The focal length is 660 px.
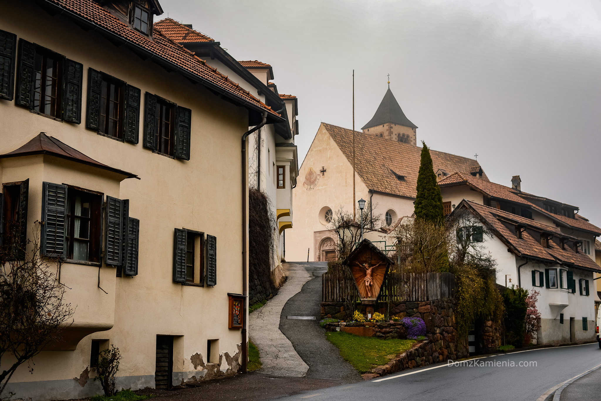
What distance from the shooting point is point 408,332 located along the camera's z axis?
22.5m

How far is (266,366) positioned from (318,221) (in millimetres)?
43668

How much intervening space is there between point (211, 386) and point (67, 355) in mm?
3686

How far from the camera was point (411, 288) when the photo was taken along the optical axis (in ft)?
78.6

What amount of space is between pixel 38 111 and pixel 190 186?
4631mm

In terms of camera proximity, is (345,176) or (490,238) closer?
(490,238)

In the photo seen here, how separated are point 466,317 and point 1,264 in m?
19.5

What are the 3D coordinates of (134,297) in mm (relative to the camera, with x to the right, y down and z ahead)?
(-3568, 2088, 14242)

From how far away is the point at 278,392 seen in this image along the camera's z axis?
13.8 meters

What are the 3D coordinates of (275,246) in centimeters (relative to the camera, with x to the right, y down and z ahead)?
(-123, 225, 3253)

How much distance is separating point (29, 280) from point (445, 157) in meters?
64.9

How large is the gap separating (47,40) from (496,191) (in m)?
43.3

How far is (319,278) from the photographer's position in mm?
34531

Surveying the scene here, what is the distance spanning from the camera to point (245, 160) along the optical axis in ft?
61.4

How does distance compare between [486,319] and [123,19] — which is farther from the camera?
[486,319]

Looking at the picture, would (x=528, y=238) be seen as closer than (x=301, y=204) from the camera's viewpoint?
Yes

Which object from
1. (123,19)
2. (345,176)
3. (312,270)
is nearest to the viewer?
(123,19)

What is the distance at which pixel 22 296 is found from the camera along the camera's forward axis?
35.3 ft

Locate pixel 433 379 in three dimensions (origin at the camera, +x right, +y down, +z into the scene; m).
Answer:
(3.32, 4.47, 16.56)

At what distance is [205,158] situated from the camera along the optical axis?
55.8 feet

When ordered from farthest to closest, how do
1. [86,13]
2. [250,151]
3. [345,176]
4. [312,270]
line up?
[345,176], [312,270], [250,151], [86,13]

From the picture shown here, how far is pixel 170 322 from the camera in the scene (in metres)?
15.2

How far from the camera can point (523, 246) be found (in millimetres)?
41125
